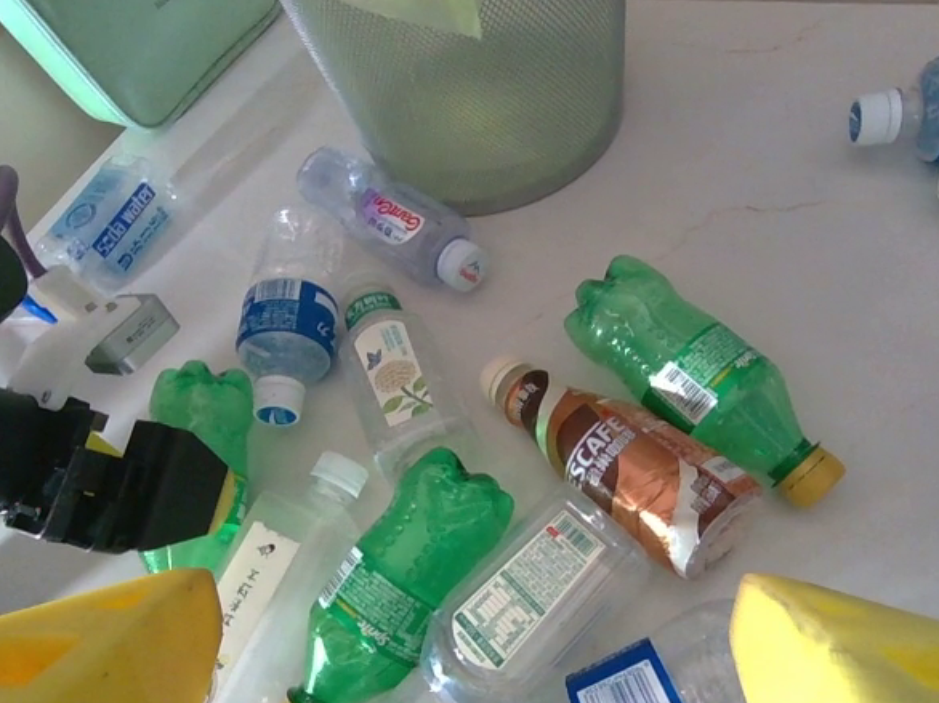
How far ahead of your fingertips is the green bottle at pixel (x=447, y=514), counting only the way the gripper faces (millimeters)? Around 177mm.
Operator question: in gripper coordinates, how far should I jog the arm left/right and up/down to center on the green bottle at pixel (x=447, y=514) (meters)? 0.013m to the left and 0.127m down.
